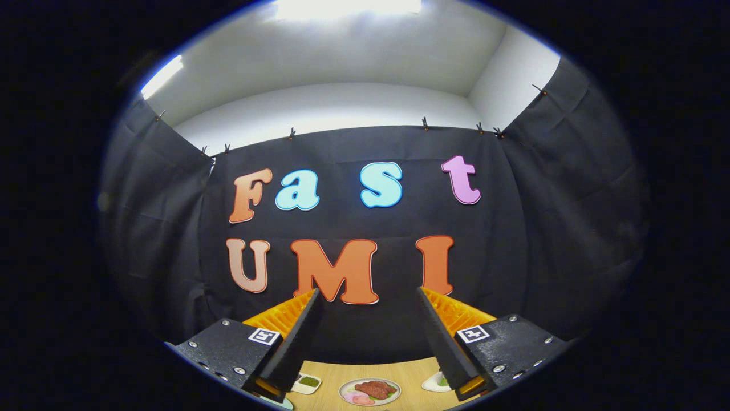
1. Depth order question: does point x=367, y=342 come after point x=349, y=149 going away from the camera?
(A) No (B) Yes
A
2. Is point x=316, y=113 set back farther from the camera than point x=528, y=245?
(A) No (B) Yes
B
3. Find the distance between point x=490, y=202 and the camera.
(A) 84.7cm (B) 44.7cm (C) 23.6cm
A
